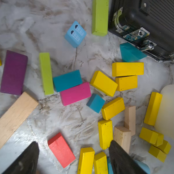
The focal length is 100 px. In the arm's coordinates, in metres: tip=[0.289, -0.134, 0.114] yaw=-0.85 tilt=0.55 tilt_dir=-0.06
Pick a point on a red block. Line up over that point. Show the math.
Red block: pixel (61, 148)
Where the gripper would land: (53, 113)
Gap right in the picture: about 0.012 m
Gap up in the picture: about -0.062 m
Picture right, in the arm's axes = (cos(yaw), sin(yaw)) = (cos(-0.85), sin(-0.85)) = (0.660, -0.751)
Picture up, in the arm's axes = (-sin(yaw), cos(yaw)) = (0.751, 0.660)
Move = gap right * picture right + gap up * picture up = 0.012 * (0.660, -0.751) + (-0.062) * (0.751, 0.660) = (-0.039, -0.050) m
Goal = tip + move = (0.289, -0.134) + (-0.039, -0.050) = (0.250, -0.184) m
Length of the move = sqrt((-0.039)^2 + (-0.050)^2) = 0.063 m
Lined up before moving (within 0.02 m)? 0.063 >= 0.02, so no
